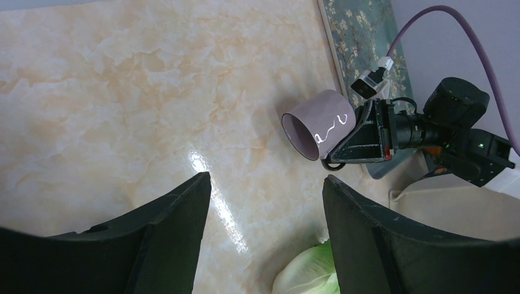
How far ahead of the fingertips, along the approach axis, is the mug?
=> 19.8 cm
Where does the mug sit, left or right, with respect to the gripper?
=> Right
